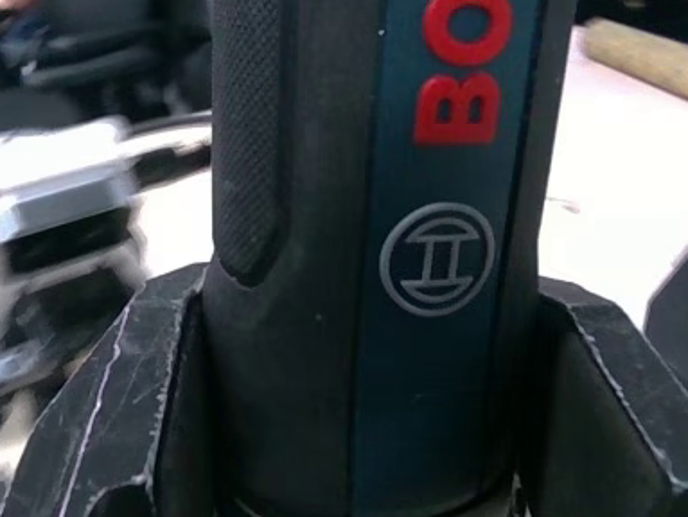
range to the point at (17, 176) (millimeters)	251
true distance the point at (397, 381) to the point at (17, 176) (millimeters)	225
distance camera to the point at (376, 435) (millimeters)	73
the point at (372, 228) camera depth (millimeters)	64
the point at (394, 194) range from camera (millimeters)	63
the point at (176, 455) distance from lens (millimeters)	63
